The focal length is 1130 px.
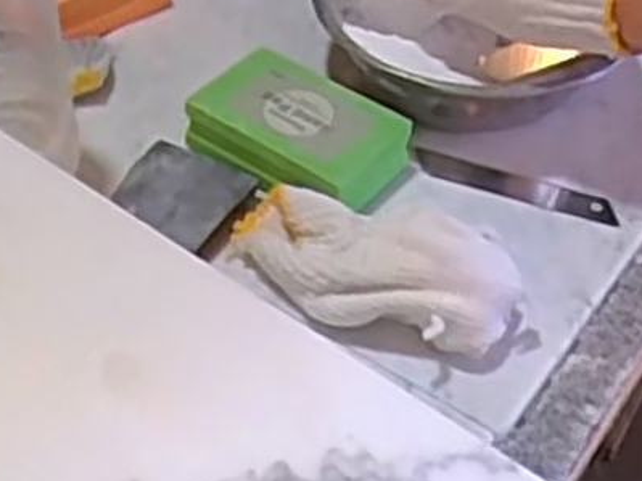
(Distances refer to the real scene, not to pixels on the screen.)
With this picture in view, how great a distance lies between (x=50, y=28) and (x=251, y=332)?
0.576 ft

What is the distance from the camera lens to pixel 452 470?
0.409 meters

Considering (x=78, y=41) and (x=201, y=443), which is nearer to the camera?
(x=201, y=443)

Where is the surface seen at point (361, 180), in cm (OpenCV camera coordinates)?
(1.8, -2.7, 50.8)

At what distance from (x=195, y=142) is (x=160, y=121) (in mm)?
36

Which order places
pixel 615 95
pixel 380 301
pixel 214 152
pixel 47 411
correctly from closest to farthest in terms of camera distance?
pixel 47 411 → pixel 380 301 → pixel 214 152 → pixel 615 95

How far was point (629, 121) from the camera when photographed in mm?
584

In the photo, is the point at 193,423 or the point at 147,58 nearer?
the point at 193,423

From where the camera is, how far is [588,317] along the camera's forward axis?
1.629ft

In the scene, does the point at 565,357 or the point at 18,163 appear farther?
the point at 565,357

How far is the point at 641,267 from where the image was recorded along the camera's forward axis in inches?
20.57

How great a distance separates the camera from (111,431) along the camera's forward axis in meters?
0.359

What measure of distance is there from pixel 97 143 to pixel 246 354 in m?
0.205

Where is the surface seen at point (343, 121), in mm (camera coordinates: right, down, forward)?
(10, -55, 527)

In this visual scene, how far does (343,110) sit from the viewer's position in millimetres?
535

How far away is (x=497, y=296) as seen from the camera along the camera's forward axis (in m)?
0.460

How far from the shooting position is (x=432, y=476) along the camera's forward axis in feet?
1.327

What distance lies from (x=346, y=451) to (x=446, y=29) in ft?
0.897

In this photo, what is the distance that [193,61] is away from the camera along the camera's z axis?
23.95 inches

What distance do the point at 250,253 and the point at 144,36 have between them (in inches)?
7.23

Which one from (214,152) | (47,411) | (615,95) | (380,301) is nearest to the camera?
(47,411)

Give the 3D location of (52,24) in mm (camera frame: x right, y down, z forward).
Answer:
(-115, -92, 479)

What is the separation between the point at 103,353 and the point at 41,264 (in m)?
0.035
